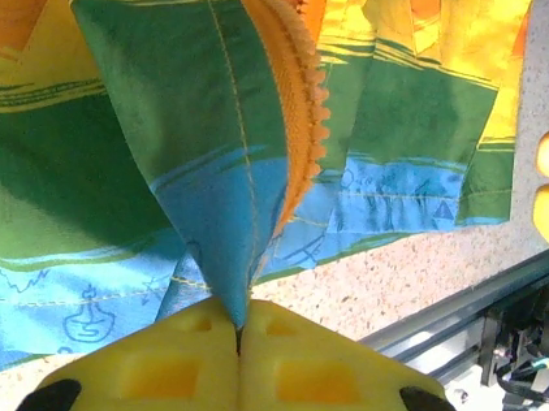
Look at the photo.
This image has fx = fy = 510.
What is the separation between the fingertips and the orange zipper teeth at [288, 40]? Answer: 6.4 centimetres
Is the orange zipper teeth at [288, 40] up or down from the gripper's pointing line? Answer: up
